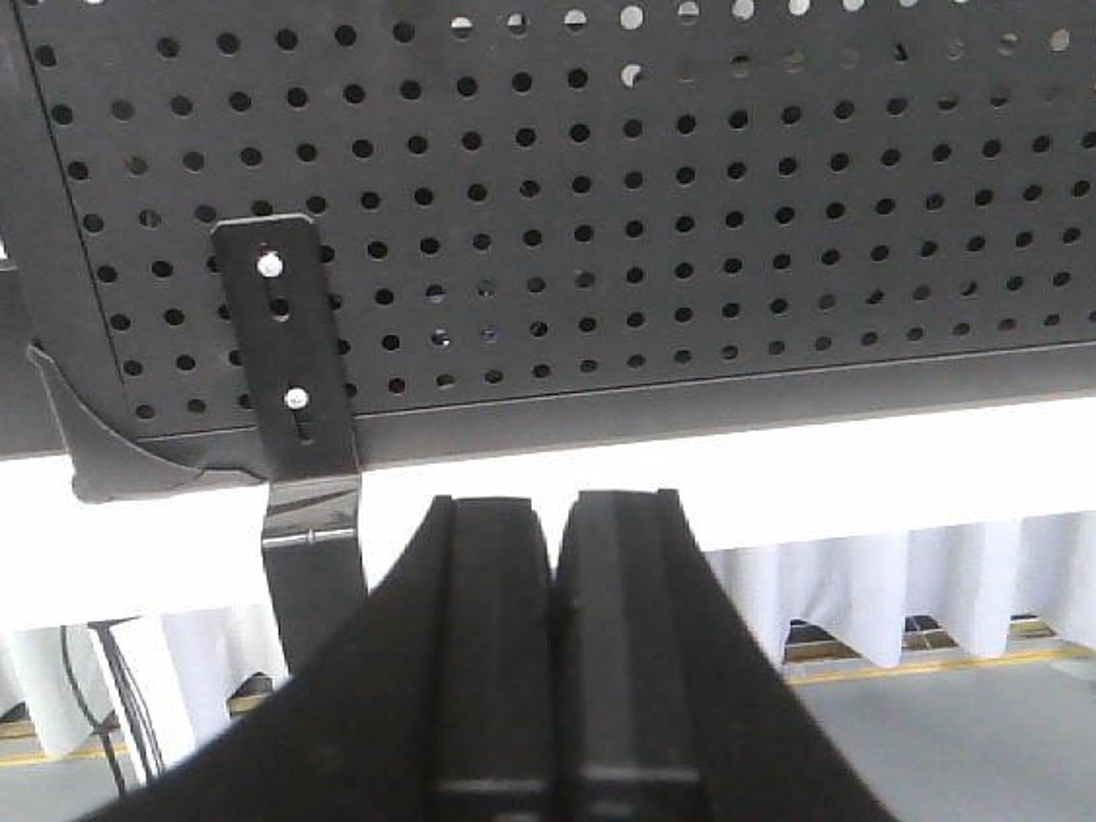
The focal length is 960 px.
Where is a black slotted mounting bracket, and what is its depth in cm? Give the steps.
Location: (269, 265)
Edge pixels: (263, 444), (351, 430)
Apparent size = sqrt((351 - 263)^2 + (444 - 430)^2) = 89 px
True size: about 2.9 cm
Depth = focal length * true size / apparent size = 960 * 2.9 / 89 = 31.3 cm
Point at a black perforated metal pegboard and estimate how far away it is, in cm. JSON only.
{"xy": [662, 139], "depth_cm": 28.9}
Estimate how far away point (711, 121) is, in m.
0.288
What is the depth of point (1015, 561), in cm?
125.5
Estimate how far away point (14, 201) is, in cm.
27.7
